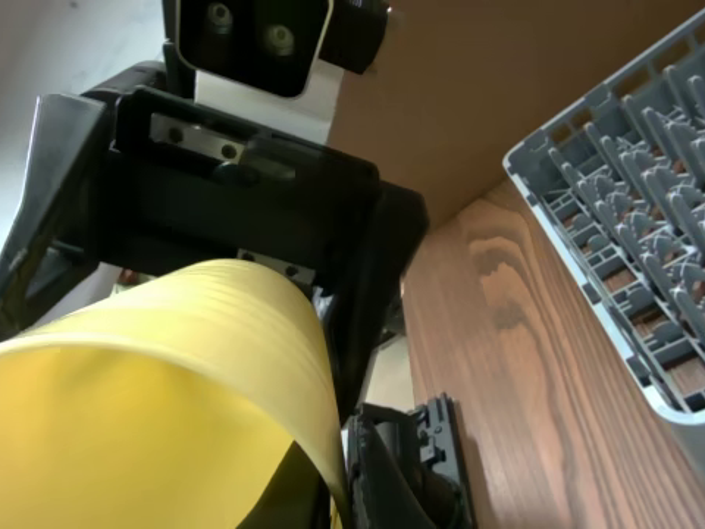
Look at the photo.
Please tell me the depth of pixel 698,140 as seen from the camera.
~51.1 centimeters
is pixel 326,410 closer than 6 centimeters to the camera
No
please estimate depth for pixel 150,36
~210.2 centimeters
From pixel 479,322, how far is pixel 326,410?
~62.2 centimeters
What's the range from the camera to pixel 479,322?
~67.6 centimeters
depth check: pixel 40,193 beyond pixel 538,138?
No
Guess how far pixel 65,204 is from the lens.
~13.2 centimeters
